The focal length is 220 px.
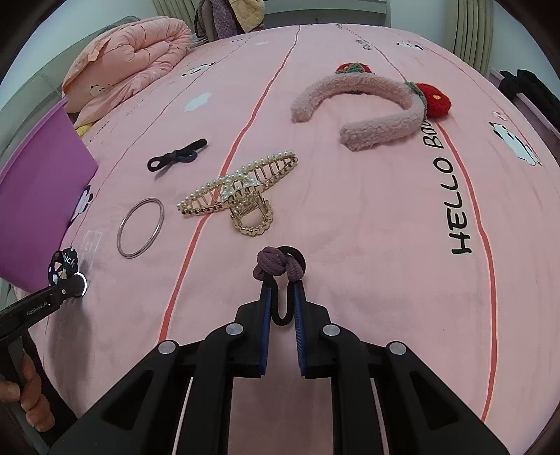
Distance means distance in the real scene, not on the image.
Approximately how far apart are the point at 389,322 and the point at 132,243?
236mm

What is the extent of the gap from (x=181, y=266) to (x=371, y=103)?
292 mm

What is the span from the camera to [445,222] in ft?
0.449

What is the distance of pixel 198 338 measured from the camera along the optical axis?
0.425 ft

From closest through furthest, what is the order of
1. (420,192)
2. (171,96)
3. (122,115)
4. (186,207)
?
(420,192)
(186,207)
(171,96)
(122,115)

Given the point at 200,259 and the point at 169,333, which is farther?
the point at 200,259

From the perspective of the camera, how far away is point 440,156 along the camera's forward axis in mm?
165

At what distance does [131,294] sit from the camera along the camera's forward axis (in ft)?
0.509

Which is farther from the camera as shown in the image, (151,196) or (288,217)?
(151,196)

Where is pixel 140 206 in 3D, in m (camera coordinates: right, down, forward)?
(-0.164, -0.038, 0.209)

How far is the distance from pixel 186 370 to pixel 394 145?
23.6 centimetres

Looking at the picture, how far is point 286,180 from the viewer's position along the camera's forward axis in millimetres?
182

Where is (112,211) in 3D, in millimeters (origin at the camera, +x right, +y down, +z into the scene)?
(-225, -37, 220)

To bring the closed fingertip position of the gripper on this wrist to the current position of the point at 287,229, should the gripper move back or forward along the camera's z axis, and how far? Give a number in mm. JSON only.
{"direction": "forward", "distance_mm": 30}

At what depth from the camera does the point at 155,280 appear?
0.158 m

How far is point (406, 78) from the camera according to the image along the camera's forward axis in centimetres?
26.5

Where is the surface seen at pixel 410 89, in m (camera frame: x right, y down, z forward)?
(0.159, -0.184, 0.181)

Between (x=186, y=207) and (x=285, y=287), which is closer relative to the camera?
(x=285, y=287)

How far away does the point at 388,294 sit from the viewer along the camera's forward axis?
12.3 centimetres

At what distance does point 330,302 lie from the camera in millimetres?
128

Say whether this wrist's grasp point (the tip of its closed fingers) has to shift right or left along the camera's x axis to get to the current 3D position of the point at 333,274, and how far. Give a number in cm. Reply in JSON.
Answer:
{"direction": "right", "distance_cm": 3.2}

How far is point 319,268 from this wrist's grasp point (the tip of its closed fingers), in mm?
31

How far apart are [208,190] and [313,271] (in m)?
0.106

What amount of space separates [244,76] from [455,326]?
52.0cm

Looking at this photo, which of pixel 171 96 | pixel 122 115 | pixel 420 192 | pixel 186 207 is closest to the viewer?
pixel 420 192

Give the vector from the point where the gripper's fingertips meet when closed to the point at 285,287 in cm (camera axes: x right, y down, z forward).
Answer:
(0.2, -0.5, 0.9)

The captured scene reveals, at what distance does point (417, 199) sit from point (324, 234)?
0.284ft
